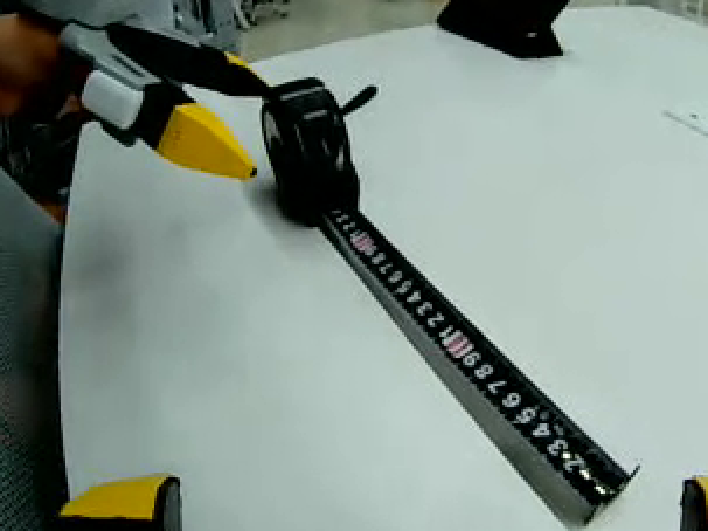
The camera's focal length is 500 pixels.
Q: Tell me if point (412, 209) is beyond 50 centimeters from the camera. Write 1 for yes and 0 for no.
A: 0
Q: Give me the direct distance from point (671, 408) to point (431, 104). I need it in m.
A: Looks like 0.367 meters.
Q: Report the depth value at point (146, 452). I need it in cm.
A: Depth: 21.3 centimeters.
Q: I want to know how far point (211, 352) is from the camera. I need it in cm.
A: Depth: 25.8 centimeters.
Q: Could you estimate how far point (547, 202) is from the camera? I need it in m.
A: 0.323 meters, roughly.
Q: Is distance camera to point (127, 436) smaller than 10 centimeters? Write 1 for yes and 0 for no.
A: 0
